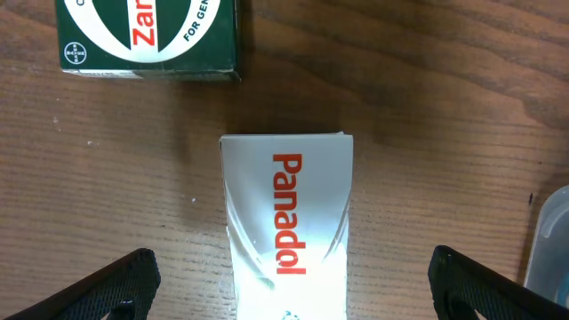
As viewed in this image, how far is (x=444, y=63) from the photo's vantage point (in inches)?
5.21

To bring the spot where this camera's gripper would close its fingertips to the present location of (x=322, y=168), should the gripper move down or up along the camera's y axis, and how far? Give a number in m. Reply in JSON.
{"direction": "up", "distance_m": 0.031}

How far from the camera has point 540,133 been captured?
139mm

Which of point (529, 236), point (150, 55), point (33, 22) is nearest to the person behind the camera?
point (150, 55)

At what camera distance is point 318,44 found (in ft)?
0.423

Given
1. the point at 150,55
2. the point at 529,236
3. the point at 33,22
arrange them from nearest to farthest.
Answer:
the point at 150,55 < the point at 33,22 < the point at 529,236

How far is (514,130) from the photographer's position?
5.45 inches

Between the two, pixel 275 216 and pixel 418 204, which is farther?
pixel 418 204

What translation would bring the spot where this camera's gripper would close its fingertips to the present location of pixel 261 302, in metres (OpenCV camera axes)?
(-0.009, 0.022, 0.018)

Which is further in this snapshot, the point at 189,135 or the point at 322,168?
the point at 189,135

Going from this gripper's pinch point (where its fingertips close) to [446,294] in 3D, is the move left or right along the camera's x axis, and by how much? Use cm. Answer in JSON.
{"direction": "right", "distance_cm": 4.9}

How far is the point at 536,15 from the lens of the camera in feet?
0.428

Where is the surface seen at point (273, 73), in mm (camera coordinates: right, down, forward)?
(-6, -39, 130)

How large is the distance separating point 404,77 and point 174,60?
0.326ft

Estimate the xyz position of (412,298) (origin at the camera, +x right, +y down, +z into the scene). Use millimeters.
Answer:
(66, 72, 150)

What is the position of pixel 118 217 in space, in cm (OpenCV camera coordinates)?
(-8.1, 2.7, 13.8)

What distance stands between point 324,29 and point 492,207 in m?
0.120

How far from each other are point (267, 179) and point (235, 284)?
1.77 inches

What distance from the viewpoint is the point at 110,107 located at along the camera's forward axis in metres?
0.130

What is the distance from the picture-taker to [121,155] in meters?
0.133

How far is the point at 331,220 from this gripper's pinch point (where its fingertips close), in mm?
25

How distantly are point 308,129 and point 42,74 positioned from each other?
4.76 inches

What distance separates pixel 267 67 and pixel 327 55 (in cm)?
2.8

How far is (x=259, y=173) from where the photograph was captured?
10.8cm

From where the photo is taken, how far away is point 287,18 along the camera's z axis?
4.99 inches

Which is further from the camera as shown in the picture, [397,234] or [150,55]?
[397,234]

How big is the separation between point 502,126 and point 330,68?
0.290 feet
